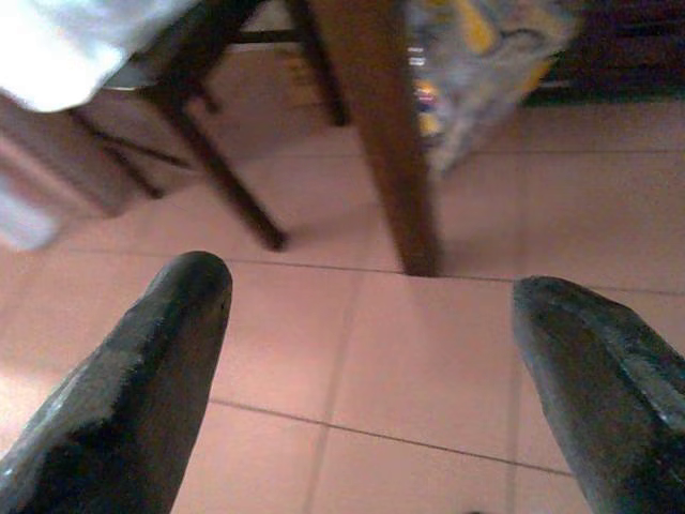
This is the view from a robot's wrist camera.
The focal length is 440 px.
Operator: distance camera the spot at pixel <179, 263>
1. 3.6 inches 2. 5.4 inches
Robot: 1
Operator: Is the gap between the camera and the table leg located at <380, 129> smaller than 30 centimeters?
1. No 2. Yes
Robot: 1
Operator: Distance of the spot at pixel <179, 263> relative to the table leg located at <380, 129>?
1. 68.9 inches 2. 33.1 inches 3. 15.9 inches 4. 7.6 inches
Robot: 3
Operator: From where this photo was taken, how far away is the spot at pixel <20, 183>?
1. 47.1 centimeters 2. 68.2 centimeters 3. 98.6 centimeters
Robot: 3
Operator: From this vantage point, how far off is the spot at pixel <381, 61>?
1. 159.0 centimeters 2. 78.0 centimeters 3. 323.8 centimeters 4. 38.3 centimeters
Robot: 4
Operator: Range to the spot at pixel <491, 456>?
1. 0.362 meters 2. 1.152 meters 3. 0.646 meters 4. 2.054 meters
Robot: 3
